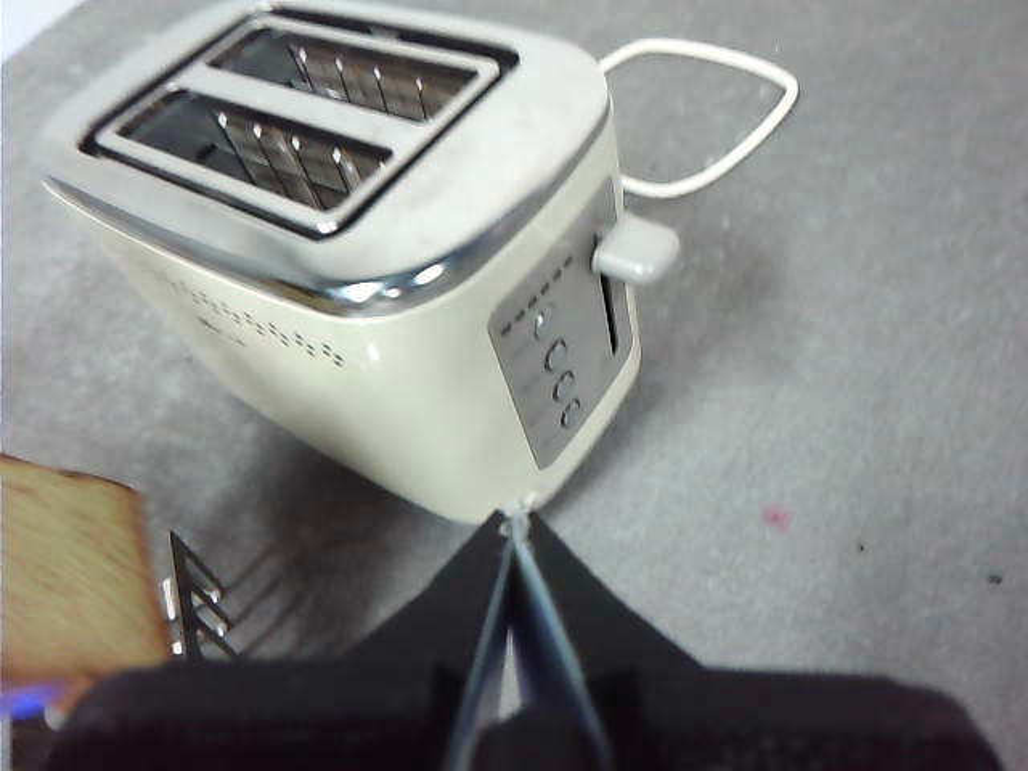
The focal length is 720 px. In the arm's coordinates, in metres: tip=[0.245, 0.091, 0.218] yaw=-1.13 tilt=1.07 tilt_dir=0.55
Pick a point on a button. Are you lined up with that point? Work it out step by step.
Button: at (566, 384)
Spot straight below the gripper: below the picture
Error right in the picture ≈ -0.005 m
Error up in the picture ≈ 0.133 m
Picture right, in the arm's axes = (cos(yaw), sin(yaw)) = (cos(-1.13), sin(-1.13)) = (0.427, -0.904)
Picture up, in the arm's axes = (-sin(yaw), cos(yaw)) = (0.904, 0.427)
Move = error right × picture right + error up × picture up = -0.005 × (0.427, -0.904) + 0.133 × (0.904, 0.427) = (0.118, 0.061) m
Target = tip + move = (0.245, 0.091) + (0.118, 0.061) = (0.363, 0.152) m
Length of the move = √(0.118² + 0.061²) = 0.133 m
Lined up (within 0.02 m)? 0.133 ≥ 0.02, so no
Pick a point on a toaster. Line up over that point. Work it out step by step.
Toaster: at (362, 199)
Spot straight below the gripper: below the picture
Error right in the picture ≈ -0.062 m
Error up in the picture ≈ 0.142 m
Picture right, in the arm's axes = (cos(yaw), sin(yaw)) = (cos(-1.13), sin(-1.13)) = (0.427, -0.904)
Picture up, in the arm's axes = (-sin(yaw), cos(yaw)) = (0.904, 0.427)
Move = error right × picture right + error up × picture up = -0.062 × (0.427, -0.904) + 0.142 × (0.904, 0.427) = (0.102, 0.117) m
Target = tip + move = (0.245, 0.091) + (0.102, 0.117) = (0.347, 0.208) m
Length of the move = √(0.102² + 0.117²) = 0.155 m
Lined up before the move (within 0.02 m)? 0.155 ≥ 0.02, so no
